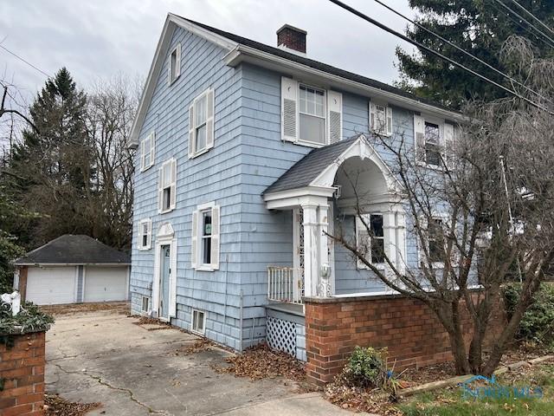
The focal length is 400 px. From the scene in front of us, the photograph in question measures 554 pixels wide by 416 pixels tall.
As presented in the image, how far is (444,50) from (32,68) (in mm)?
15884

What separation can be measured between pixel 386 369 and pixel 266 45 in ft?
29.1

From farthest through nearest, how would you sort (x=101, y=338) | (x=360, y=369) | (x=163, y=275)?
1. (x=163, y=275)
2. (x=101, y=338)
3. (x=360, y=369)

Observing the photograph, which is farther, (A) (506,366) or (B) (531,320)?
(B) (531,320)

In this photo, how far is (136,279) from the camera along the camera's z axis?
47.9ft

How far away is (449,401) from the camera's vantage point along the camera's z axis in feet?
15.6

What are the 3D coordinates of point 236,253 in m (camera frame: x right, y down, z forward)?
(-0.84, 0.95, 8.34)

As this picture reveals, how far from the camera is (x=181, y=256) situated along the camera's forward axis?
11172 mm

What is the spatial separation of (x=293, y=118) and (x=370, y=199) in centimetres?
260

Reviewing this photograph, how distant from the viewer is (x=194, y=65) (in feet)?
36.7

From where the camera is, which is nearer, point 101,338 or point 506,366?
point 506,366

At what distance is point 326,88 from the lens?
387 inches

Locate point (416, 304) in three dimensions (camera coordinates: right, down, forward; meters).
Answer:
(2.35, 1.62, 6.72)

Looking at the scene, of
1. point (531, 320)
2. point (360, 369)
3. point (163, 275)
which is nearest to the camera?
point (360, 369)

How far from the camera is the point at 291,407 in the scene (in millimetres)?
4961

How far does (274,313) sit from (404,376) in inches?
111

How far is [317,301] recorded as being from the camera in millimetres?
5758

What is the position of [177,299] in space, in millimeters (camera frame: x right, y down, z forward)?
(-2803, 2561, 11211)

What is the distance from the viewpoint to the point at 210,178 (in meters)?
9.79

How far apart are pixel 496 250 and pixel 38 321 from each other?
5.84 meters

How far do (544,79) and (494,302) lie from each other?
4262 mm

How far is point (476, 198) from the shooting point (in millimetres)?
5641

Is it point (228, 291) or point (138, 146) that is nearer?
point (228, 291)
